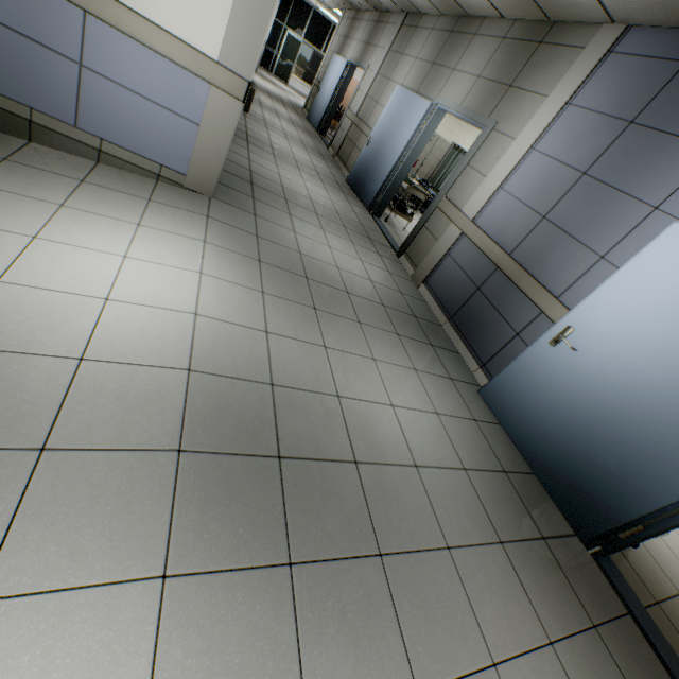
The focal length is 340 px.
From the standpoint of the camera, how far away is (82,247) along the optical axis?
2.30 m

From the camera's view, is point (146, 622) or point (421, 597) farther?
point (421, 597)

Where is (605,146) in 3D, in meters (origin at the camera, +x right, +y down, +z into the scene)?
(2.52, -1.82, 3.21)

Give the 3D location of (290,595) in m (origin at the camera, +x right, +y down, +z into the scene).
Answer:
(-0.20, 1.05, 1.39)

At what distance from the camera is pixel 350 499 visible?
1862 mm

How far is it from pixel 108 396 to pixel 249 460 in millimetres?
745

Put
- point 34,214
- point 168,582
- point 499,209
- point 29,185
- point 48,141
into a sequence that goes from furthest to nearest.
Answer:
point 499,209 > point 48,141 > point 29,185 > point 34,214 > point 168,582

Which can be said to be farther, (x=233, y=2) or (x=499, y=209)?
(x=499, y=209)

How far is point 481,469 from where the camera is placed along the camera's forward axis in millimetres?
2656

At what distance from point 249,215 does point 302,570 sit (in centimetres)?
346

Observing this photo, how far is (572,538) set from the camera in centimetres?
262

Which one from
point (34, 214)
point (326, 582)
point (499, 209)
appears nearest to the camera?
point (326, 582)

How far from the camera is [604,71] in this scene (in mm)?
3393

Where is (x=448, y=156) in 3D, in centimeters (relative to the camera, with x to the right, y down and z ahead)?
(304, -512, 949)

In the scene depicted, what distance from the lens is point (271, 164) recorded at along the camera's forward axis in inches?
224

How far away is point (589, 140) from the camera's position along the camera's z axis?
11.0ft

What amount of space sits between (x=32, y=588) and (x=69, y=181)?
9.80ft

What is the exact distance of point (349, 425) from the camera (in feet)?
7.41

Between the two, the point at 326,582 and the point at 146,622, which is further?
the point at 326,582

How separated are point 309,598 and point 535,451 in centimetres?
240

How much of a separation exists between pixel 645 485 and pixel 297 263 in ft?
11.0

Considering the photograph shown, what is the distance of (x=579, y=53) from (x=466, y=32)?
2673mm

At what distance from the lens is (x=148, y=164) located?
3324mm
